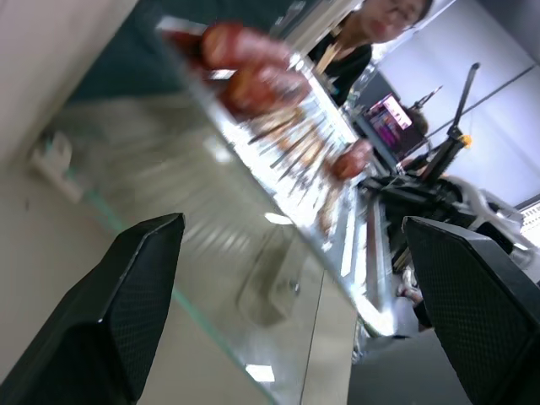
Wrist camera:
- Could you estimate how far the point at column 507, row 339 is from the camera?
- About 2.4 in
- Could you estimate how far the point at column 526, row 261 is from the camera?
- About 9.6 in
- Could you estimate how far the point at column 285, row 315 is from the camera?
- About 8.9 in
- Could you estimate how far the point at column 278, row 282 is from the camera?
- About 9.4 in
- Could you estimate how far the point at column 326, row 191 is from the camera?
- About 8.0 in
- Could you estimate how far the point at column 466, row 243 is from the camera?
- About 2.9 in
